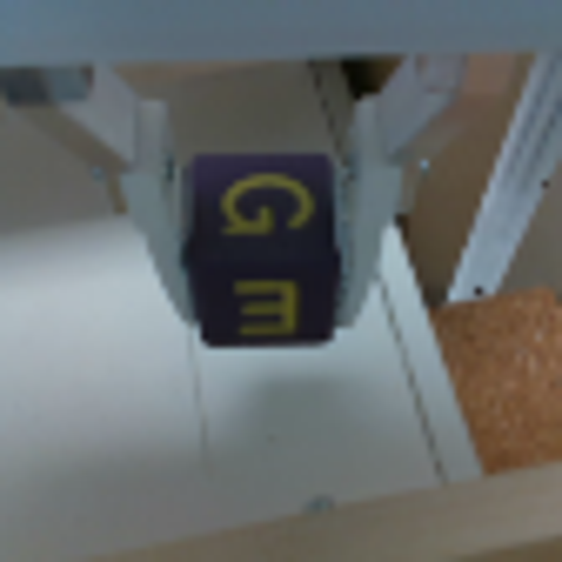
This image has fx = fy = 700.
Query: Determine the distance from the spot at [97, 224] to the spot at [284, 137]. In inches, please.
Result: 3.3 inches
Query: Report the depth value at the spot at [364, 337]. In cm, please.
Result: 24.8 centimetres
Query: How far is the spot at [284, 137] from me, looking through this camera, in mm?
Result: 296 millimetres
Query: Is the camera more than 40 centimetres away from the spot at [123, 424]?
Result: nope
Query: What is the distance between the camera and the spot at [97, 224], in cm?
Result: 27.4 centimetres
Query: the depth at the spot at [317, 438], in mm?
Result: 230 millimetres
